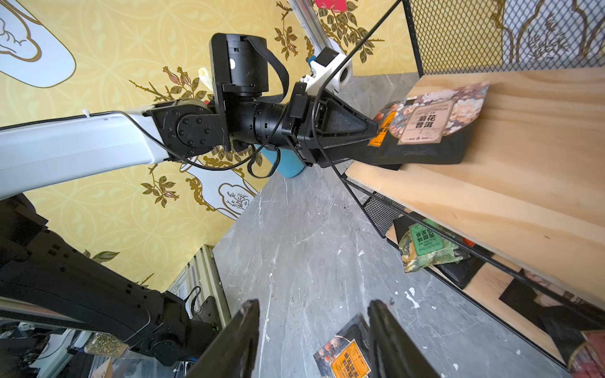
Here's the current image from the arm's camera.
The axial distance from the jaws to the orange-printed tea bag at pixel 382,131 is 16 cm.
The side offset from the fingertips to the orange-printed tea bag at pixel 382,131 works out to 7 cm to the right.
